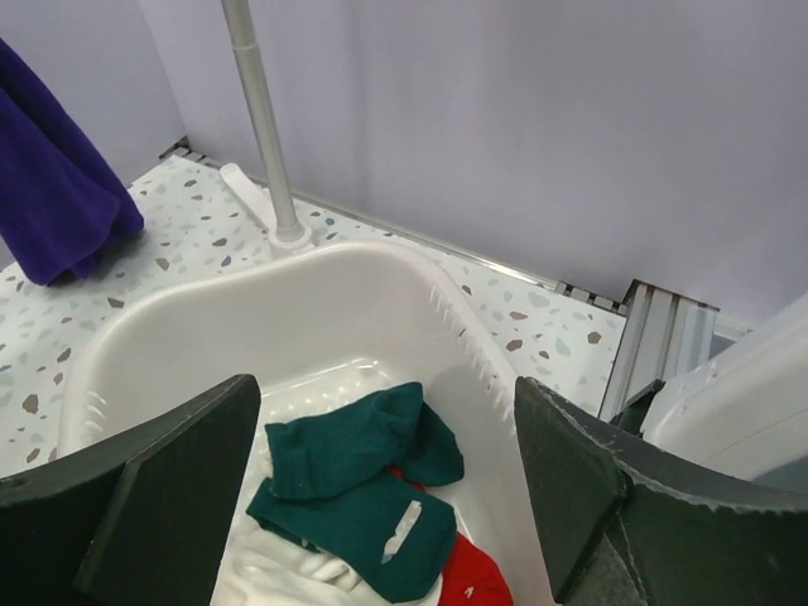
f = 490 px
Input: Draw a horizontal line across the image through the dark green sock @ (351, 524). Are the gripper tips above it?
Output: Yes.
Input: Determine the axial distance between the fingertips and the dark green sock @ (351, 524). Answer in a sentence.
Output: The dark green sock @ (351, 524) lies ahead of the gripper tips, along the gripper axis, by 0.044 m.
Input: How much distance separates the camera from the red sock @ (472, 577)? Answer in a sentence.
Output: The depth of the red sock @ (472, 577) is 0.370 m.
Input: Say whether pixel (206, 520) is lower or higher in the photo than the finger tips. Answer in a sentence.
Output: Pixel (206, 520) is lower in the photo.
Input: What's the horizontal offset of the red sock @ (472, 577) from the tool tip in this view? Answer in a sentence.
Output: The lateral shift required before the jaws line up with the red sock @ (472, 577) is 0.054 m to the right.
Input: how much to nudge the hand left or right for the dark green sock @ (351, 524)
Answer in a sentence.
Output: The left/right gap between the gripper fingers and the dark green sock @ (351, 524) measures 0.037 m to the left.
